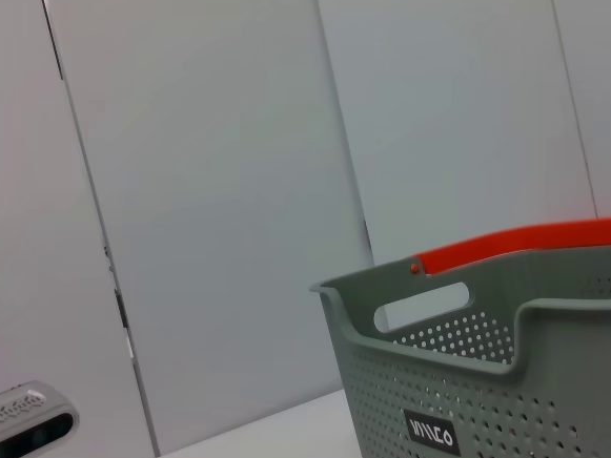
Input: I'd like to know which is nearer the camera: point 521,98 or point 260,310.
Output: point 521,98
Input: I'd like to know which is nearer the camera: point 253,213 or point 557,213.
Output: point 557,213
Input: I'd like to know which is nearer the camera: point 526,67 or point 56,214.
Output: point 526,67
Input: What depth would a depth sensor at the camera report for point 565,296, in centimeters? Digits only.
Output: 61.0
